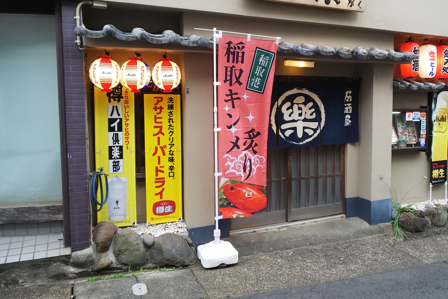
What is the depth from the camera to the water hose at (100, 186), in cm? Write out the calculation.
Edges: (99, 168), (99, 211)
Real size parallel to the image plane ≈ 38.8 cm
Size in the image = 211 - 168 = 43 px
Focal length ≈ 350 px
Depth = focal length × real size / size in the image = 350 × 38.8 / 43 = 315.8 cm
